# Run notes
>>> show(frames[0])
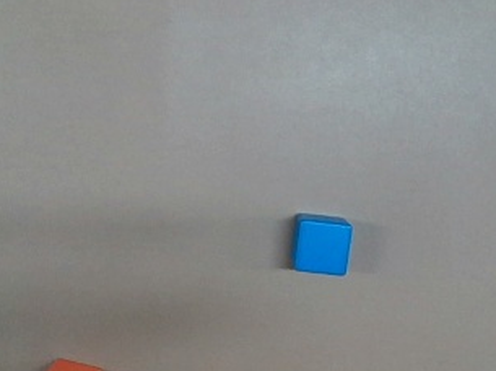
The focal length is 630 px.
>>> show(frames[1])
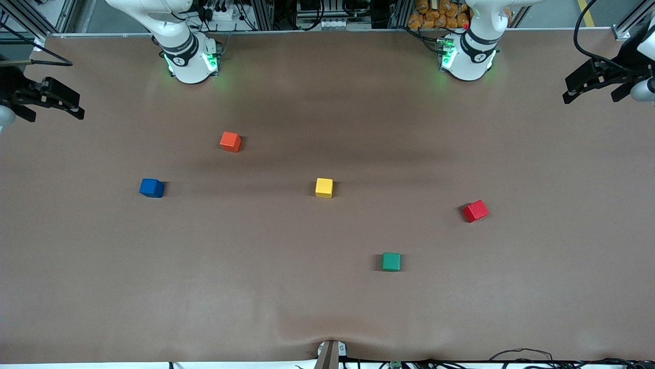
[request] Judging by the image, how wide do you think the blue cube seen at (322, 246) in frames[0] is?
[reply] 2.2 inches.
